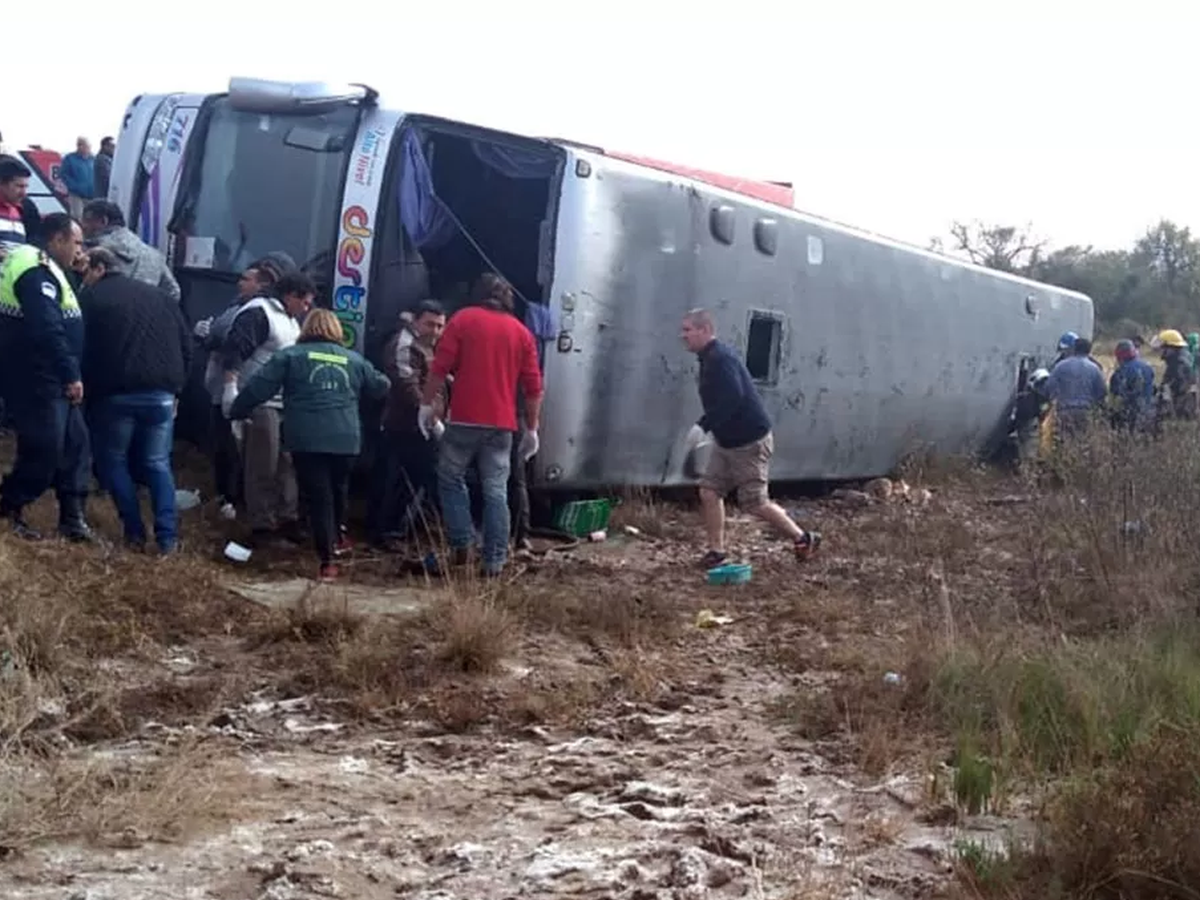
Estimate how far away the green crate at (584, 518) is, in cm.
1024.2
